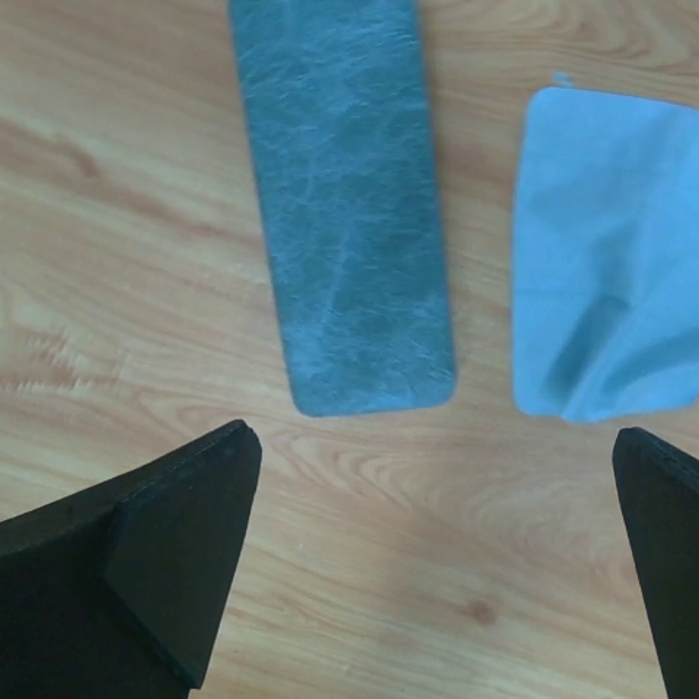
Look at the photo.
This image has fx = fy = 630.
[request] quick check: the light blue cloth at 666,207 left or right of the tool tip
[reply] Right
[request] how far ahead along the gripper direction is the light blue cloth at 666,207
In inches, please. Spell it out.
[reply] Five inches
